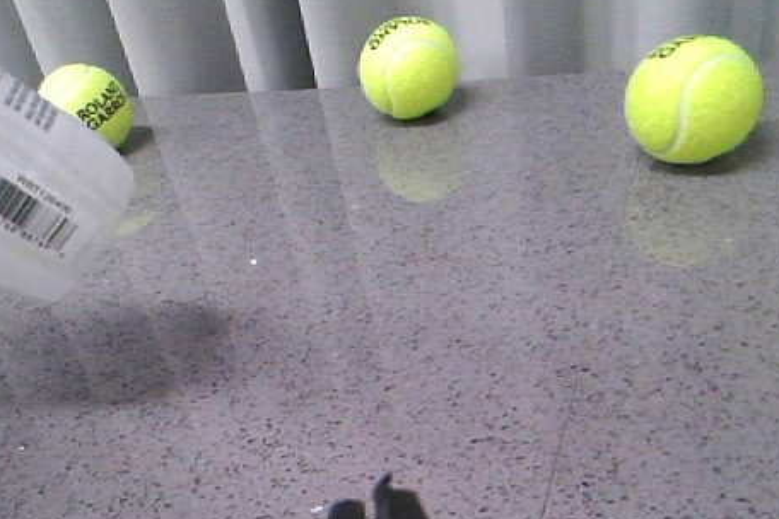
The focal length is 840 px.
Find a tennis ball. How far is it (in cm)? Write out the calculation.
Position in the image: (694, 101)
Opposite edges: (694, 36), (694, 163)
Apparent span = 163 - 36 = 127 px
True span ~ 6.3 cm
Depth = focal length * true span / apparent span = 840 * 6.3 / 127 = 41.7 cm
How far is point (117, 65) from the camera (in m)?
0.779
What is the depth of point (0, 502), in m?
0.342
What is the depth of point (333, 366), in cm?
37.4
